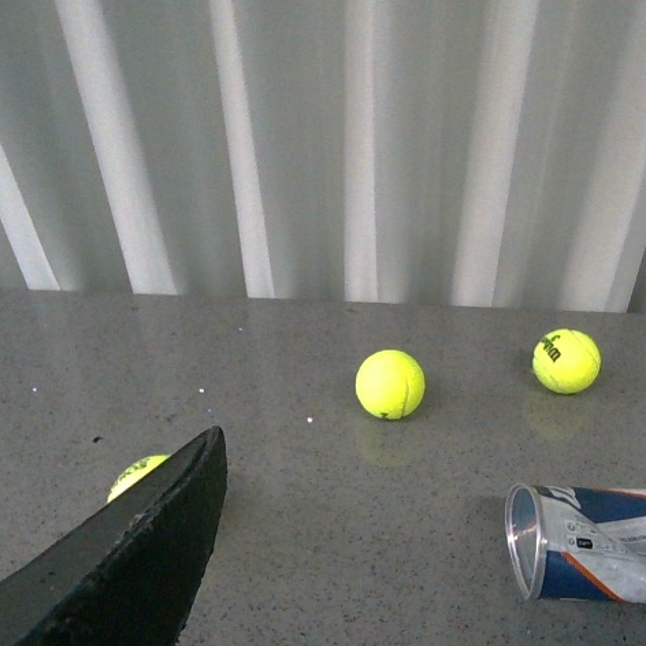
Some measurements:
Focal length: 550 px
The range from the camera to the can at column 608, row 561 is 328 millimeters.
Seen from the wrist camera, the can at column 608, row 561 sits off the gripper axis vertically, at 213 millimeters down.
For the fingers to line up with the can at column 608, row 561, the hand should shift 120 millimeters to the right.
